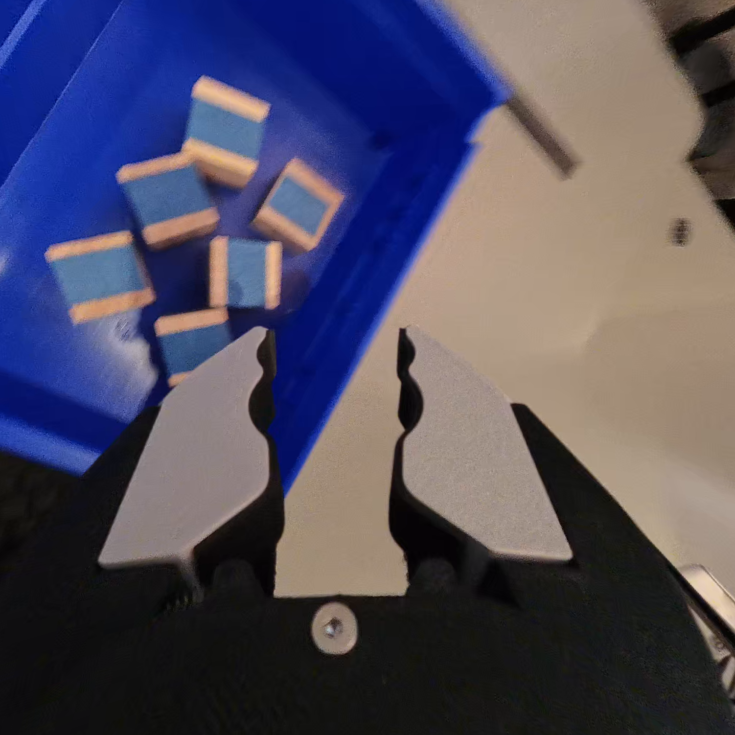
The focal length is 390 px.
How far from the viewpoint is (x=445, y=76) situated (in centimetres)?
21.9

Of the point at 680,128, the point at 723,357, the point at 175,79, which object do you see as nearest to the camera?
the point at 175,79

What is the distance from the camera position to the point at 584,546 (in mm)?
68

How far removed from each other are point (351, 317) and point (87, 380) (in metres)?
0.171

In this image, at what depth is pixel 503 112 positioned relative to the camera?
1.107 feet

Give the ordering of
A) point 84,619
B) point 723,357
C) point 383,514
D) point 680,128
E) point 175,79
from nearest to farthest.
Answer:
1. point 84,619
2. point 175,79
3. point 383,514
4. point 680,128
5. point 723,357

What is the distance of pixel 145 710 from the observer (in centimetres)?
4.3

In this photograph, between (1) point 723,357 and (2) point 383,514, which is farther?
(1) point 723,357

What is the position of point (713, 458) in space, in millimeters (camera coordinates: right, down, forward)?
(507, 133, 628)

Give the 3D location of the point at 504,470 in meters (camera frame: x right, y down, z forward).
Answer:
(0.026, 0.020, 0.080)

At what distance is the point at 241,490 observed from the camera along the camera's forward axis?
0.072m

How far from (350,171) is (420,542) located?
0.277 metres

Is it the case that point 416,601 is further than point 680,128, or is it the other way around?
point 680,128

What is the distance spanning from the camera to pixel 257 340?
0.116m

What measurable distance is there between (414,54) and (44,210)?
22.8cm

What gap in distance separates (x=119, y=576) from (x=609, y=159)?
0.498 metres

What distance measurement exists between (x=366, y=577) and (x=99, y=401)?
0.264m

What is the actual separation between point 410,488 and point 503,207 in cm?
34.2

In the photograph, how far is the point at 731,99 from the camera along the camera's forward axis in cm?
149.3

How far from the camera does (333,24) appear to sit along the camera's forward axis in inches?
8.56

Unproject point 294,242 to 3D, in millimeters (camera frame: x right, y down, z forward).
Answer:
(-48, -80, 246)

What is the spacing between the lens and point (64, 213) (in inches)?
8.52
